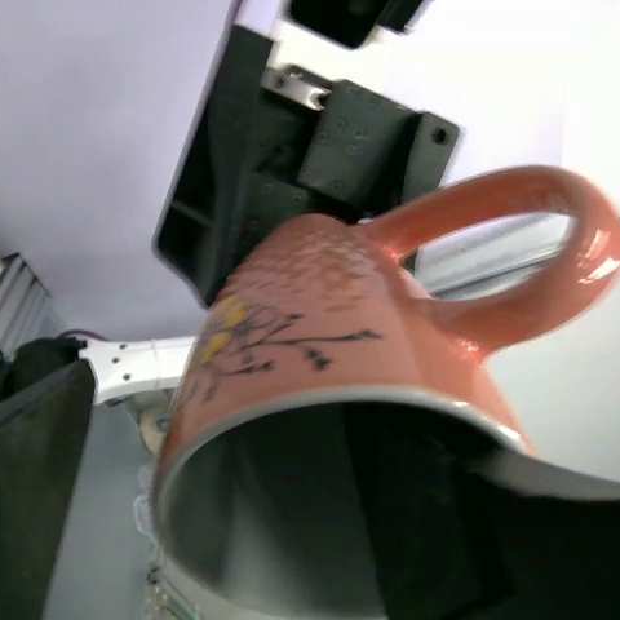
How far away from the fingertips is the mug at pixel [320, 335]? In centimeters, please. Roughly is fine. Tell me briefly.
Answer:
The distance separating the mug at pixel [320, 335] from the fingertips is 5 centimeters.
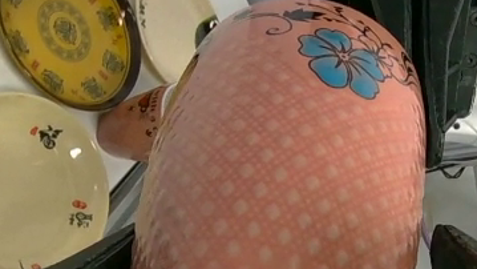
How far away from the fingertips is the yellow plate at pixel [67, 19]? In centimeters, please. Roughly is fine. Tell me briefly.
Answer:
The distance separating the yellow plate at pixel [67, 19] from the fingertips is 41 centimeters.
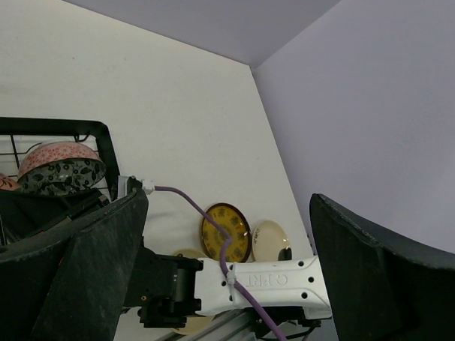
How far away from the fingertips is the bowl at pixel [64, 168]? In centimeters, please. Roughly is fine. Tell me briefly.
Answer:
The distance separating the bowl at pixel [64, 168] from the fingertips is 43 centimeters.
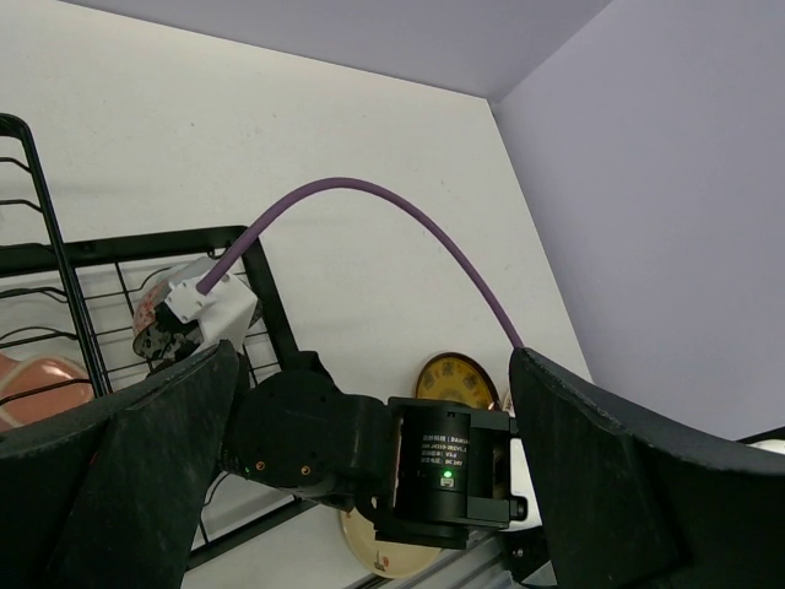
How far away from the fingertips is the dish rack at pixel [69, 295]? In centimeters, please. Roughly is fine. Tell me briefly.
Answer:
The distance separating the dish rack at pixel [69, 295] from the fingertips is 39 centimeters.
